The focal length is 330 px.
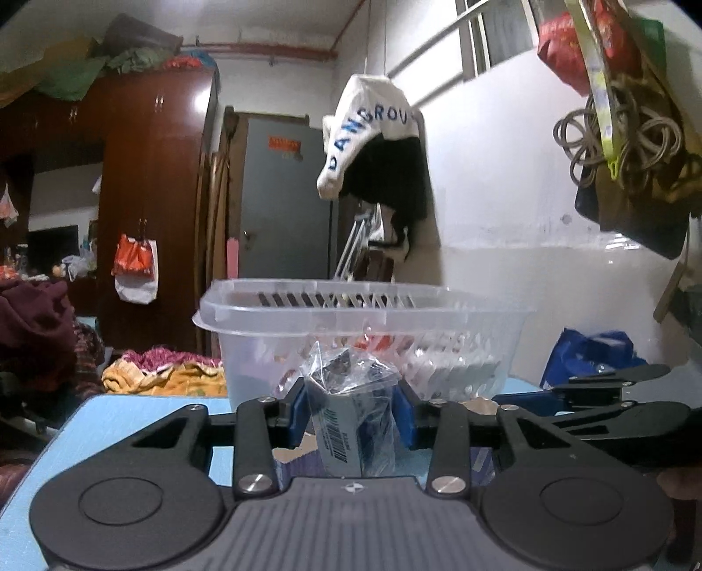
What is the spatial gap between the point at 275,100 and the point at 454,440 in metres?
3.245

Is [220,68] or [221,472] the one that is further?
[220,68]

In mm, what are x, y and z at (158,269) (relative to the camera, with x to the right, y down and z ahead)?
(-1352, -299, 2011)

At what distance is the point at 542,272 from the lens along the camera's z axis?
807 millimetres

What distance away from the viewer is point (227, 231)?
254.9 cm

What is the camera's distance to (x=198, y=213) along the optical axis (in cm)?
207.5

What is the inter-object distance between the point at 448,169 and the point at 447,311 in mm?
1186

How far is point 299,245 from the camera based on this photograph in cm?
268.2

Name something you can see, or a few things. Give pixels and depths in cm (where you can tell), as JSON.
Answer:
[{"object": "clear slotted basket", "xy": [351, 308]}, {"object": "clear plastic bag", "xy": [351, 435]}, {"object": "light-blue table", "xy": [132, 417], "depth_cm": 26.3}, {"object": "blue bag", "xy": [588, 356], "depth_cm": 62.1}]

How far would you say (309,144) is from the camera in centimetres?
252.7

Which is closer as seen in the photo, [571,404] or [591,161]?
[571,404]

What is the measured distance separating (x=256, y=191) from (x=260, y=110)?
875 millimetres

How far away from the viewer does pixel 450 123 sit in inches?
44.90

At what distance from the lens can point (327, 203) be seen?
270.9cm

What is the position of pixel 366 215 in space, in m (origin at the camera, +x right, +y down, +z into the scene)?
(0.096, -0.576, 1.882)

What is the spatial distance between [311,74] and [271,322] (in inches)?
131.98

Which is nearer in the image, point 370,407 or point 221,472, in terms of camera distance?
point 370,407

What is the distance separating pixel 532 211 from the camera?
2.713 ft
